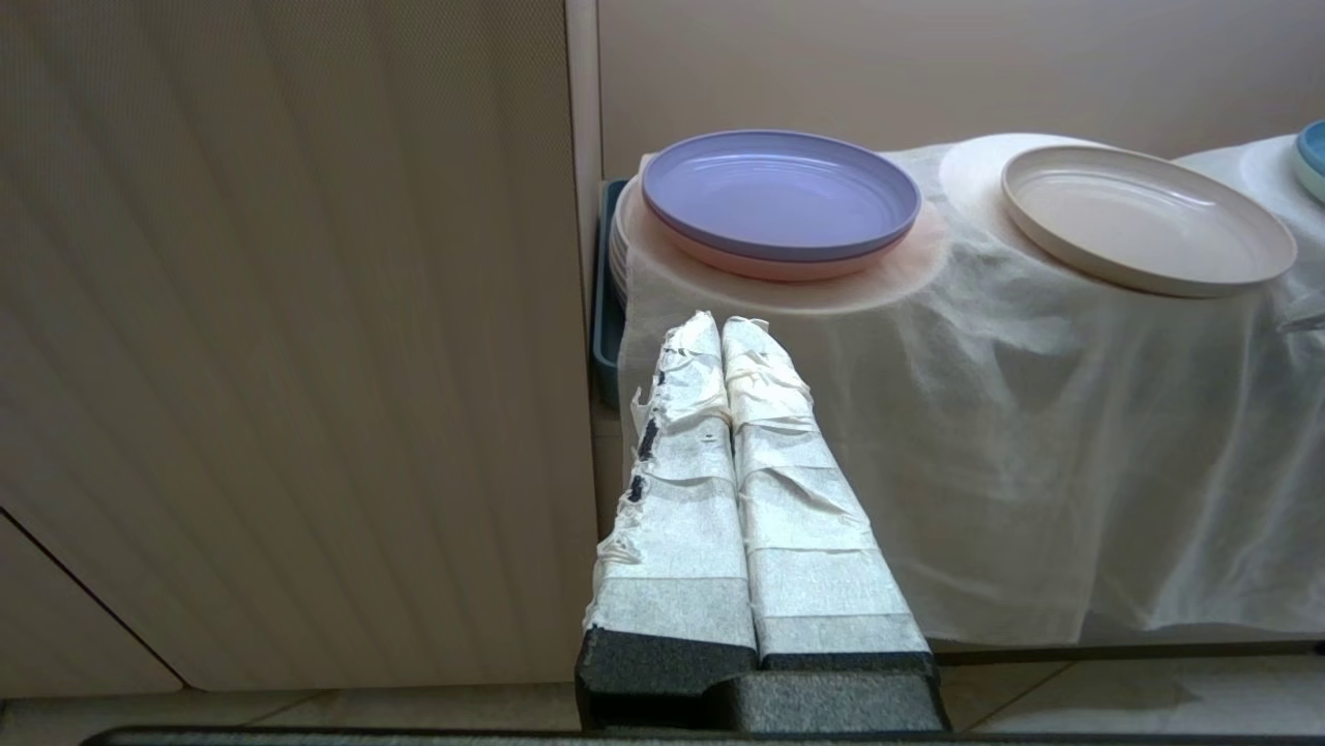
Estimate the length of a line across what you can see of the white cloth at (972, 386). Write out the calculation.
True span ≈ 41.3 cm
Edges: (972, 141), (972, 641)
Span in the image = 641 − 141 = 500 px
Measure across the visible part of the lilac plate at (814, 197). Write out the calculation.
True span ≈ 19.2 cm
Edges: (643, 188), (920, 203)
Span in the image = √((920 − 643)² + (203 − 188)²) = 277 px
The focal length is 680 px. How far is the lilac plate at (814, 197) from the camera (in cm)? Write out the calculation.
Depth = focal length × true span / span in the image = 680 × 19.2 / 277 = 47.1 cm
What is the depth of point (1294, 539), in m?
0.53
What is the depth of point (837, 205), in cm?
49.4
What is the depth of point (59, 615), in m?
0.55
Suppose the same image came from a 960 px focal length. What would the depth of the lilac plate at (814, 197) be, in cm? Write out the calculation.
Depth = focal length × true span / span in the image = 960 × 19.2 / 277 = 66.5 cm
